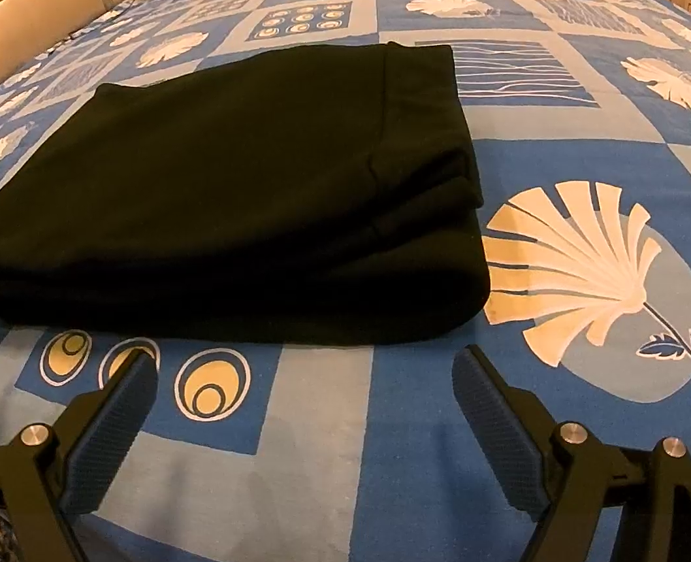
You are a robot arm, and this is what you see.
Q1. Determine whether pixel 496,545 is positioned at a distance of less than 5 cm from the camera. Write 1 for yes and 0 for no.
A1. 0

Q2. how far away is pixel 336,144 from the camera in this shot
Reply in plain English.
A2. About 17.8 cm.

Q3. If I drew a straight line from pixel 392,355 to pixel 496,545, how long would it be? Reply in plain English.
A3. Straight line: 8.5 cm.

